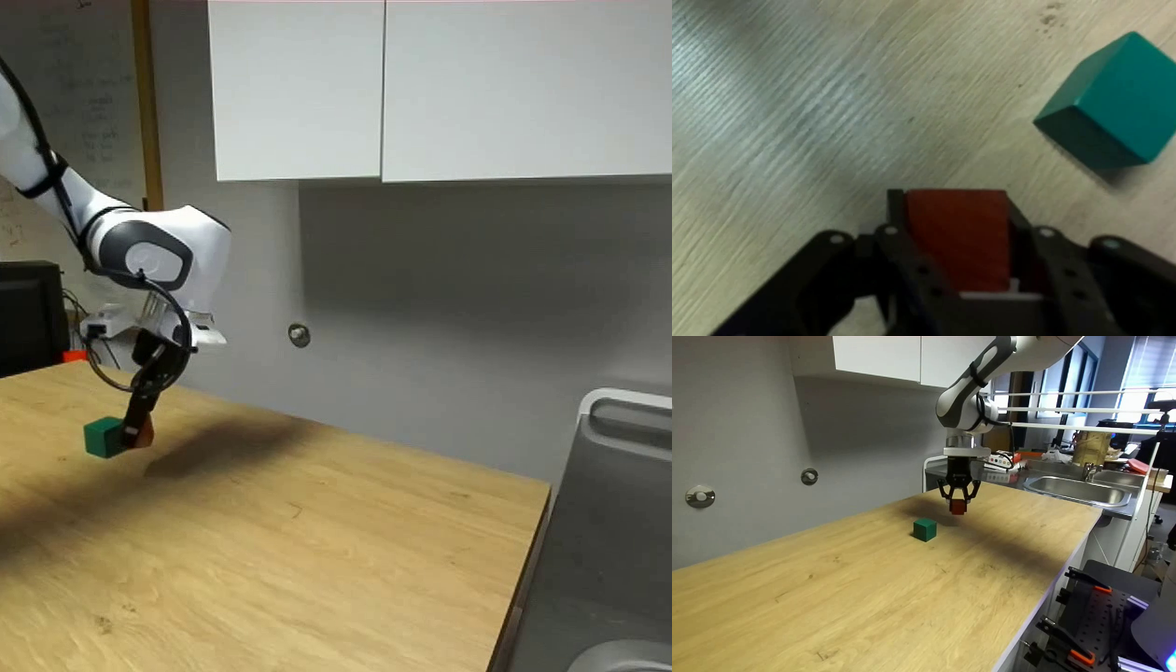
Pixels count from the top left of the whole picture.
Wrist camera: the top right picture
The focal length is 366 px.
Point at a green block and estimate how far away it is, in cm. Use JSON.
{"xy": [1134, 105], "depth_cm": 18.7}
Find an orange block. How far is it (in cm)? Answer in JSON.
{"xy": [959, 239], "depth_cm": 14.1}
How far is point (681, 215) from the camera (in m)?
0.233
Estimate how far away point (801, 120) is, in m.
0.235
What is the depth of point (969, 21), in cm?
23.8
